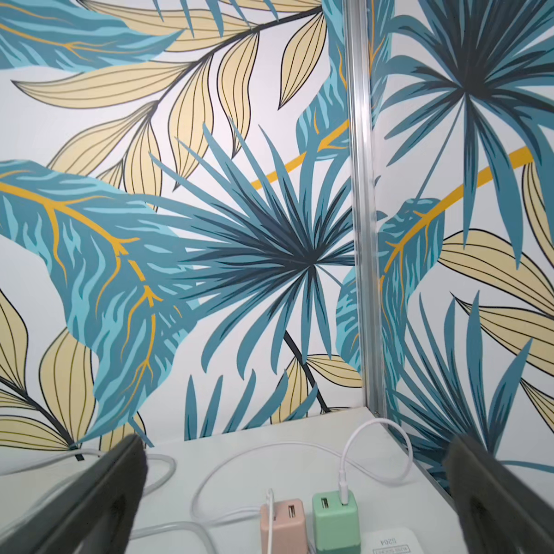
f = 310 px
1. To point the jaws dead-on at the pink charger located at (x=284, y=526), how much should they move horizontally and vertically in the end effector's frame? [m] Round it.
0.01 to the left / 0.22 down
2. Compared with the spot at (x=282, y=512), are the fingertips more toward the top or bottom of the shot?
top
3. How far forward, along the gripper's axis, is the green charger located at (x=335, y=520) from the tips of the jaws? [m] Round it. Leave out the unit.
0.10
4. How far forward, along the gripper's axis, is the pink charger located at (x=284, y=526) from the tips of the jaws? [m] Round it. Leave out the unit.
0.09
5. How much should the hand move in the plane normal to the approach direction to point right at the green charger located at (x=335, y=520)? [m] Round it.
0.04 to the right / 0.22 down
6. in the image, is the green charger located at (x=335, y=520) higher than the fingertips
no
